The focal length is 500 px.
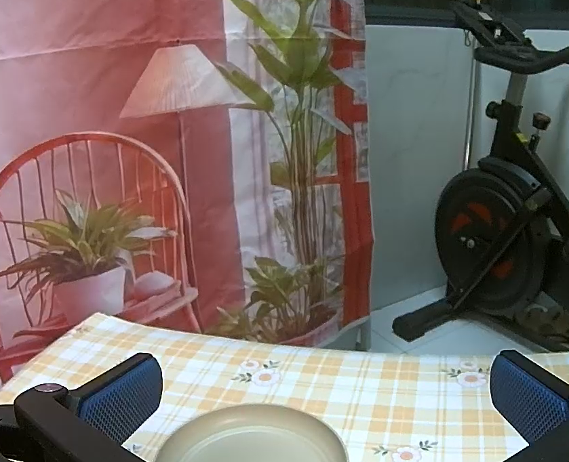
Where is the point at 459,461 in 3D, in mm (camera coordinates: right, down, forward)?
(177, 240, 463)

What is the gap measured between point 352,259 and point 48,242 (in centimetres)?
73.9

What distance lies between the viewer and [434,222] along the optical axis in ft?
5.843

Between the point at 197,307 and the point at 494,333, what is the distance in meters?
1.029

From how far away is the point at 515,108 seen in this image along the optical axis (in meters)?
1.302

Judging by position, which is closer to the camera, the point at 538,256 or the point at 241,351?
the point at 241,351

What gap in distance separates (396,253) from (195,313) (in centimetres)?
93.7

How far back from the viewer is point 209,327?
1.054 meters

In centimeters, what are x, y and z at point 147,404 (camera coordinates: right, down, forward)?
(-3.6, 4.4, 12.1)

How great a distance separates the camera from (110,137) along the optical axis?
0.827 m

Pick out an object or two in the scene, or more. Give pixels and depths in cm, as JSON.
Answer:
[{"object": "yellow-and-white checked tablecloth", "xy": [404, 406], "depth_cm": 56.3}, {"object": "black exercise bike", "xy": [545, 225], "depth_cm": 129.8}, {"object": "shallow beige bowl", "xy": [253, 458], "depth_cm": 49.6}]

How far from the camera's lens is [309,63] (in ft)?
3.469

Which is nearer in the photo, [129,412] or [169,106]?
[129,412]

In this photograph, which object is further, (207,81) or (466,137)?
(466,137)

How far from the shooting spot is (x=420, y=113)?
5.447ft

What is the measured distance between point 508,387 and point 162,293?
907 mm

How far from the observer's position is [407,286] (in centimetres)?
180.4

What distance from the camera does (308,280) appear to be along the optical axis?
118.5cm
